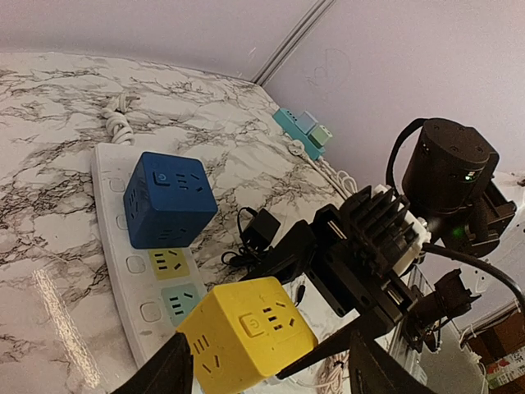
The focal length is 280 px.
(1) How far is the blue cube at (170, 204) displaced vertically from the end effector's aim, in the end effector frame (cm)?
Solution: up 0.4
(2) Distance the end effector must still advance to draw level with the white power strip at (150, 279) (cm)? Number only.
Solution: 10.0
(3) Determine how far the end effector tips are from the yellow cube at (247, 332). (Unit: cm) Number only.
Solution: 4.8
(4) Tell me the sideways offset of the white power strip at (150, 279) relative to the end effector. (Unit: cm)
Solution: left 9.8
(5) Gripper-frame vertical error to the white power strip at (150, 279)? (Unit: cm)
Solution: down 5.7
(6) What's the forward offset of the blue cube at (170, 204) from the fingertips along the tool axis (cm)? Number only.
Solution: 11.4
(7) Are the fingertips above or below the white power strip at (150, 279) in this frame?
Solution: below
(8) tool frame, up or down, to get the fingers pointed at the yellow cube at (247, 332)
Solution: down
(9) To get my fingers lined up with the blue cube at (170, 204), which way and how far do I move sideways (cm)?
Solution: left 7.3
